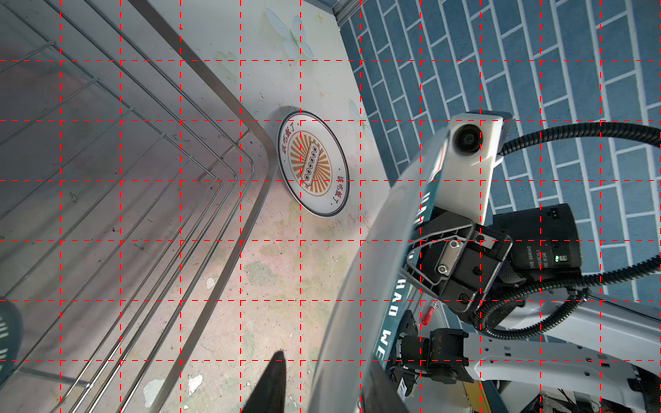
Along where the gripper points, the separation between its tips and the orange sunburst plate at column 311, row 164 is 35.1 cm.
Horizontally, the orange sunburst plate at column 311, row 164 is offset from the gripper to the left.
